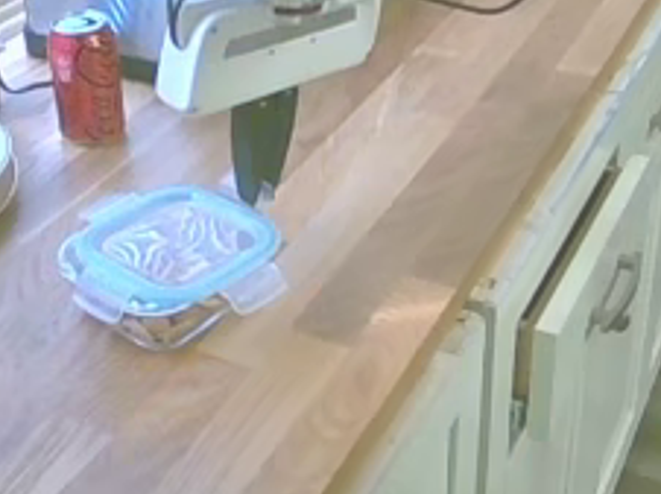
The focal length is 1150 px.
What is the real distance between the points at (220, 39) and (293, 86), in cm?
10.7
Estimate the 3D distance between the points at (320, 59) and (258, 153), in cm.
8.2
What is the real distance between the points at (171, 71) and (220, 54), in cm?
3.5
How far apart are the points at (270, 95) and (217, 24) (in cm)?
9.9
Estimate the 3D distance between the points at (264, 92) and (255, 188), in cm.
8.7
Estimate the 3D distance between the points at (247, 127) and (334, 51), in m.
0.087
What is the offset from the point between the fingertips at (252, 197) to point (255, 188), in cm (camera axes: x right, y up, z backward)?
0.2, 0.8, 2.0
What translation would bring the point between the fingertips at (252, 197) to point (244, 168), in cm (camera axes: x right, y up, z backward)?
-0.7, 2.4, 1.9
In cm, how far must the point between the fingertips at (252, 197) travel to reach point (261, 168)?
3.6
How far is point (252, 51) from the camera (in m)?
0.792
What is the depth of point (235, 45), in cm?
78.0
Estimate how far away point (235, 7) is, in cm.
76.7
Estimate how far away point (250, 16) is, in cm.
77.6
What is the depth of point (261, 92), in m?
0.816
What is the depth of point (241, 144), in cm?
85.8
